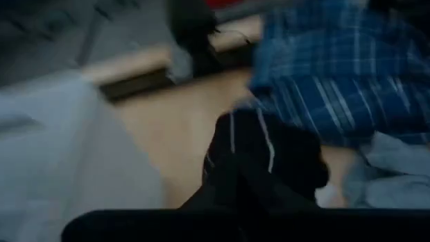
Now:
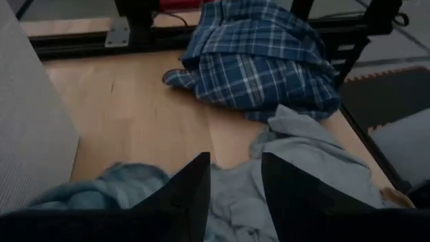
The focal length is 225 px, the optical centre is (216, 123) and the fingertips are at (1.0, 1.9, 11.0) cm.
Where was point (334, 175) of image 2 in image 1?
out of view
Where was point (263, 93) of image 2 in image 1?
[354, 120]
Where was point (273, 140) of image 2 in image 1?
[375, 180]
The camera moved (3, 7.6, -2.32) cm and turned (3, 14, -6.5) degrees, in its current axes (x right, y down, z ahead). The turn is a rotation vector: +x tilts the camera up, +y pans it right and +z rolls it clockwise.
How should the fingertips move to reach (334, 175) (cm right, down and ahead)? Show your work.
Same point in image 1: out of view, so can't triangulate
Estimated depth ~ 26.3 cm
Right of the camera = (x - centre x) * depth / focal length = (334 - 216) * 26.3 / 225 = 13.8 cm
Down from the camera = (y - centre y) * depth / focal length = (175 - 123) * 26.3 / 225 = 6.1 cm
From the fingertips = (right, down, depth) - fingertips = (13.8, 6.1, 26.3) - (1.0, 1.9, 11.0) = (12.8, 4.2, 15.3) cm
Is that point where the fingertips would close? no
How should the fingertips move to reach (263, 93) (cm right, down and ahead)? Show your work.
Same point in image 1: (354, 120)
Lens distortion: small
Without the rotation = (354, 120) rotated by (-3, -14, 6.5) degrees = (286, 143)
Shift in y = 143 - 93 = 50 px
Pixels from centre = 143 - 123 = 20 px
Depth = (focal length * move down - pixels from centre * move ahead) / shift = (225 * 7.6 - 20 * (-2.32)) / 50 = (1710 - (-46.4)) / 50 = 1756.4 / 50 = 35.1 cm
Right of the camera = (x - centre x) * depth / focal length = (263 - 216) * 35.1 / 225 = 7.3 cm
Down from the camera = (y - centre y) * depth / focal length = (93 - 123) * 35.1 / 225 = -4.7 cm
From the fingertips = (right, down, depth) - fingertips = (7.3, -4.7, 35.1) - (1.0, 1.9, 11.0) = (6.3, -6.6, 24.1) cm
Is that point where the fingertips would close? no
